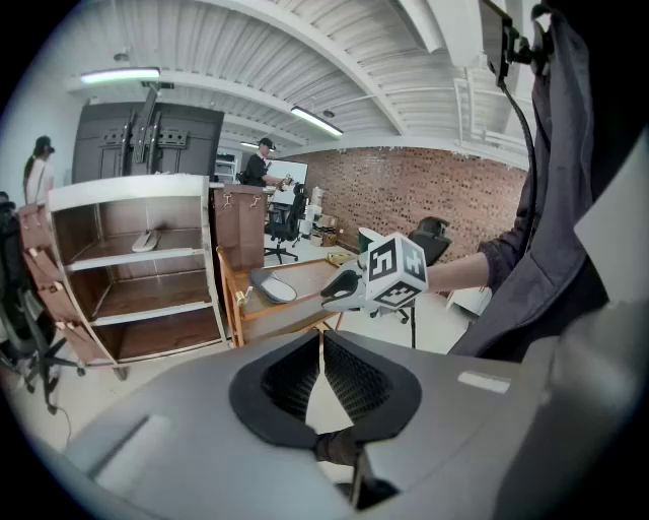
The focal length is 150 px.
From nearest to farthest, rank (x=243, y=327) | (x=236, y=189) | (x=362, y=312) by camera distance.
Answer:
1. (x=236, y=189)
2. (x=243, y=327)
3. (x=362, y=312)

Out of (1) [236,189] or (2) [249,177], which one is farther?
(2) [249,177]

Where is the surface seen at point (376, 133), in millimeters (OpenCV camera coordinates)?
(1270, -3003, 2979)

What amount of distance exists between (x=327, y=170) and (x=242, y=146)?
3391 mm

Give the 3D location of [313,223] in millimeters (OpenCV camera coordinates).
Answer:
(-273, -932, 4087)

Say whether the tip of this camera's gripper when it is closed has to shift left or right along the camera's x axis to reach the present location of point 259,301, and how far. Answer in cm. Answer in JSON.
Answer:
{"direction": "left", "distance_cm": 26.4}

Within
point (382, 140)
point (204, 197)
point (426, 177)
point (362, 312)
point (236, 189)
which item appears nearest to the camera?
point (204, 197)

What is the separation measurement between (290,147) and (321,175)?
98.10 inches

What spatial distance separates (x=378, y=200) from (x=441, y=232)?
2.364m

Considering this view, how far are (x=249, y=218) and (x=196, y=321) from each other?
2.395 feet

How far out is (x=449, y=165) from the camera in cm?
213.6

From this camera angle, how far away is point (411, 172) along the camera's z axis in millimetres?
2678

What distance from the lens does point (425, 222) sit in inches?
48.93

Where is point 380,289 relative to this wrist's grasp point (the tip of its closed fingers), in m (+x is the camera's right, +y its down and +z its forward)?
(0.068, -0.011, 0.087)

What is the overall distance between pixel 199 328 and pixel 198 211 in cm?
70.9

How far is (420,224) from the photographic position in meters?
1.267

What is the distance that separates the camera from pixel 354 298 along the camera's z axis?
264 millimetres

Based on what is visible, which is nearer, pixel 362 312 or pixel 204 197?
pixel 204 197

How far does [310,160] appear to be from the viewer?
15.190ft

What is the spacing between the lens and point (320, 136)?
404.7 centimetres

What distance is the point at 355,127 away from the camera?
3102mm

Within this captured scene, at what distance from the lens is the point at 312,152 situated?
452.9 centimetres

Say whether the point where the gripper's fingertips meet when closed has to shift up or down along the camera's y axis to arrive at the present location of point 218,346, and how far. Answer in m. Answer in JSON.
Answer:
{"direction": "down", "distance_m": 0.509}

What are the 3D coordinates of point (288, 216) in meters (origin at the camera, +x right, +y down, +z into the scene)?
(-0.511, -0.599, 2.138)

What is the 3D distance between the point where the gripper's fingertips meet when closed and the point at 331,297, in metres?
0.225

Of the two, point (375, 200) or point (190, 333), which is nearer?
point (190, 333)

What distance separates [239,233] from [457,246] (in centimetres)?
329.2
